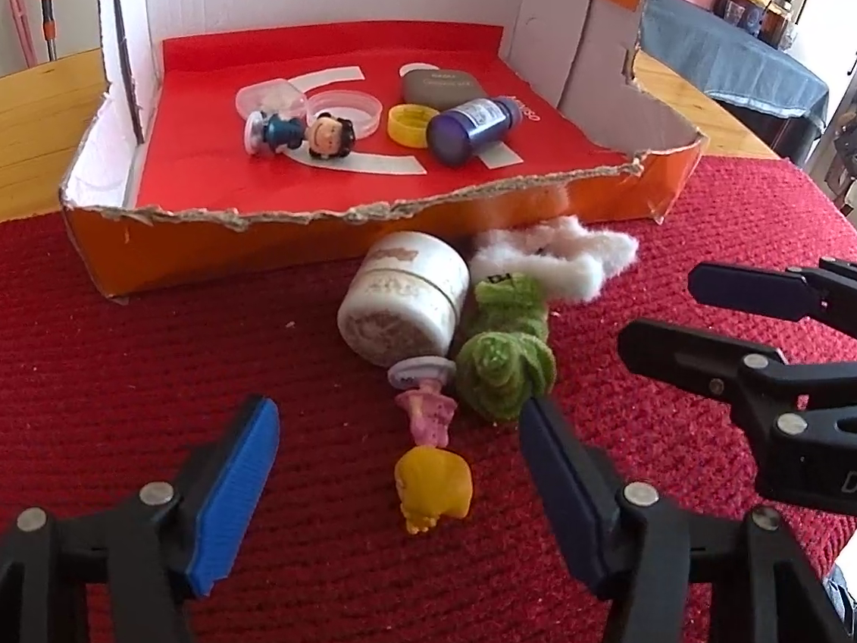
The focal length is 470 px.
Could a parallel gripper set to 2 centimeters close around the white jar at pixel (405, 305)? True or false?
False
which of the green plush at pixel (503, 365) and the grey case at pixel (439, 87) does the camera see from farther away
The grey case
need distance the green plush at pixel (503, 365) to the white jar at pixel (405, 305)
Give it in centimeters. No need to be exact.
About 3 centimeters
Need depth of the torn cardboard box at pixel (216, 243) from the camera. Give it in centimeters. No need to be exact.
About 13 centimeters
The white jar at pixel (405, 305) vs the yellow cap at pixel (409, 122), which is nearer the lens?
The white jar
